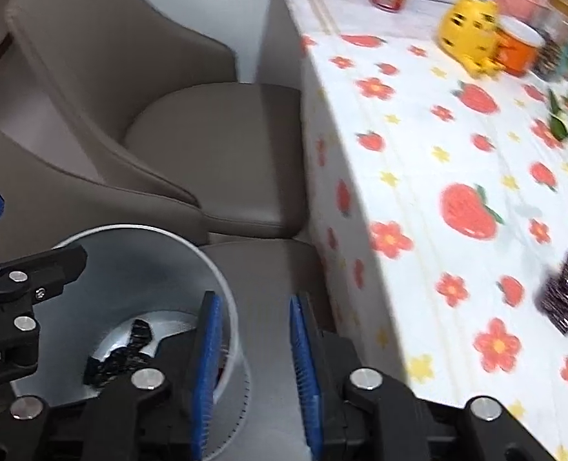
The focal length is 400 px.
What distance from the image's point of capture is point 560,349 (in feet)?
1.08

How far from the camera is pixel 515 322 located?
34.6 cm

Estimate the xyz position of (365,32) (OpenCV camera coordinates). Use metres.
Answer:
(0.150, -0.349, 0.636)

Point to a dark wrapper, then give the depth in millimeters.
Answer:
[564, 297], 334 millimeters

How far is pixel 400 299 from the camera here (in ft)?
1.16

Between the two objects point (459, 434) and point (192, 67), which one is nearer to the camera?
point (459, 434)

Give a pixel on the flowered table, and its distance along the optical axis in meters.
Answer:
(480, 153), 0.481 meters

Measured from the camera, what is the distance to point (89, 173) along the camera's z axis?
1.38 m

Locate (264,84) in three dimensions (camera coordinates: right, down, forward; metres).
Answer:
(-0.046, -0.381, 0.987)

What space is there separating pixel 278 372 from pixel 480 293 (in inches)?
13.30

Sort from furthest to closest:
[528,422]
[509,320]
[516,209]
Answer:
[516,209] → [509,320] → [528,422]

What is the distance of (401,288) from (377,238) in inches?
2.26

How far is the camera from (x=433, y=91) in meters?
0.55

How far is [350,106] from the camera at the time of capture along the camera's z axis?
505 mm

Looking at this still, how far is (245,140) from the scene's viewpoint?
0.86 meters

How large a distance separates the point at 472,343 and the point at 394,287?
9.5 centimetres

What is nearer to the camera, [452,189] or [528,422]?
[528,422]

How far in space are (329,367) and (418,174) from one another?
0.40m

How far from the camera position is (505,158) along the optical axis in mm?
481
